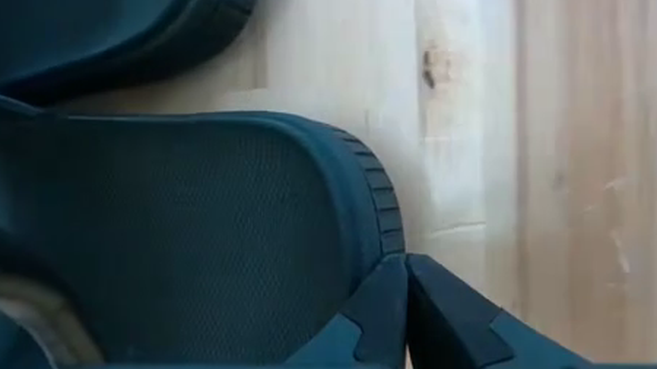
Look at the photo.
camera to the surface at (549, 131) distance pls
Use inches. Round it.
Approximately 5 inches.
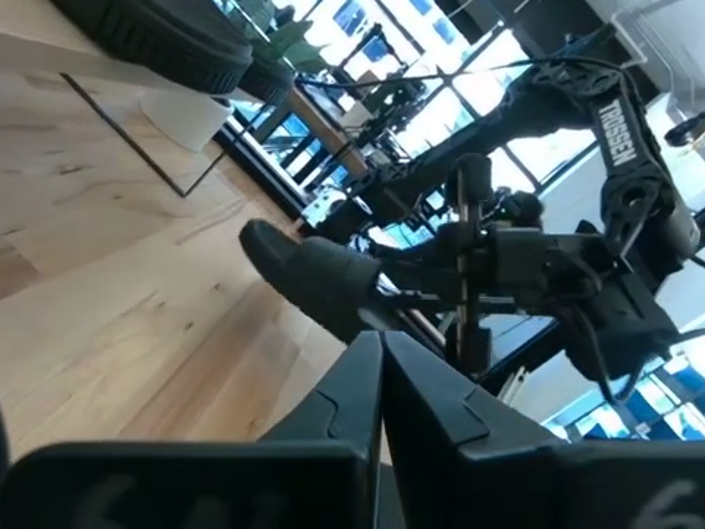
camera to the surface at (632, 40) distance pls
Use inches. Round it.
Approximately 158 inches.
